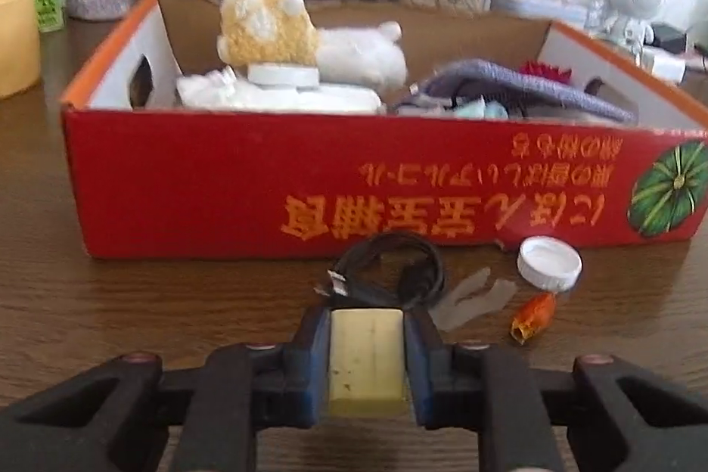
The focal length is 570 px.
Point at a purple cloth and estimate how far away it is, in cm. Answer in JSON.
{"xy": [517, 89], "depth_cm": 27.6}
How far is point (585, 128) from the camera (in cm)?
23.3
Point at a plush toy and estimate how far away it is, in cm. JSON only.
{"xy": [271, 29], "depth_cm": 31.3}
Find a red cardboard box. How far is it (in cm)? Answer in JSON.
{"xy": [297, 191], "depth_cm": 22.2}
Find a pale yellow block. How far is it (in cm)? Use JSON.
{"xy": [367, 361], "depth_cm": 12.7}
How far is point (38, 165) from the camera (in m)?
0.286
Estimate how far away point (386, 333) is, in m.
0.131
